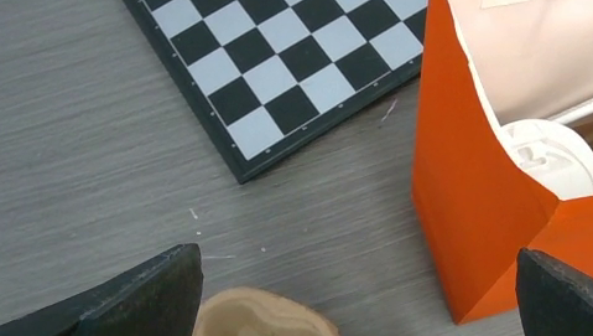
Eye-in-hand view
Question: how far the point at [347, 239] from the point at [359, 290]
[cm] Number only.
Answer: 4.2

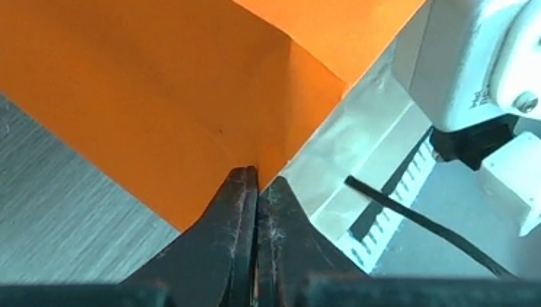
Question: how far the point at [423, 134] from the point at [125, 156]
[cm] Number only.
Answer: 37.3

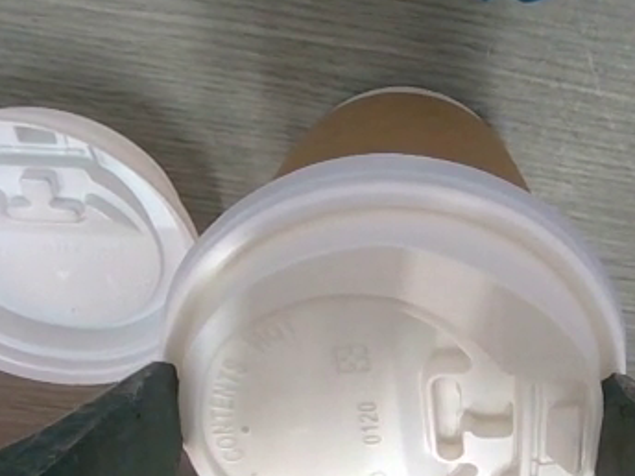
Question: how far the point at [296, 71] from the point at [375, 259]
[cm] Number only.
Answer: 10.4

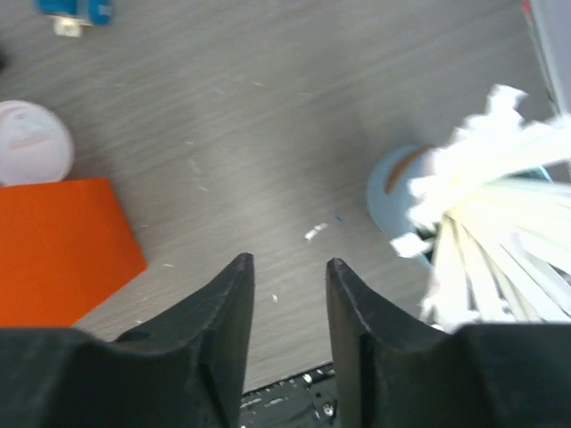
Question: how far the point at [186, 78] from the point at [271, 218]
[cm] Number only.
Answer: 17.2

